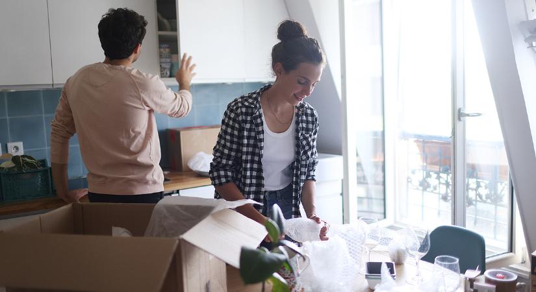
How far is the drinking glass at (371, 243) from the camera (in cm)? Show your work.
Opposite edges: (366, 217), (371, 260)
Actual span: about 14.6 cm
Apparent span = sqrt((371 - 366)^2 + (260 - 217)^2) = 43 px
Focal length: about 510 px
Distance = focal length * actual span / apparent span = 510 * 14.6 / 43 = 173.2 cm
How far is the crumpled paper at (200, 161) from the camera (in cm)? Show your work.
Opposite edges: (188, 161), (212, 161)
Actual span: about 15.3 cm
Apparent span = 212 - 188 = 24 px
Distance = focal length * actual span / apparent span = 510 * 15.3 / 24 = 325.1 cm
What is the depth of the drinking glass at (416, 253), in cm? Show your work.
Opposite edges: (414, 226), (417, 284)
Actual span: about 18.5 cm
Apparent span = sqrt((417 - 414)^2 + (284 - 226)^2) = 58 px
Distance = focal length * actual span / apparent span = 510 * 18.5 / 58 = 162.7 cm
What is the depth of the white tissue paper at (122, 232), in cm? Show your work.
Opposite edges: (111, 234), (132, 235)
Actual span: about 5.1 cm
Apparent span = sqrt((132 - 111)^2 + (235 - 234)^2) = 21 px
Distance = focal length * actual span / apparent span = 510 * 5.1 / 21 = 123.9 cm
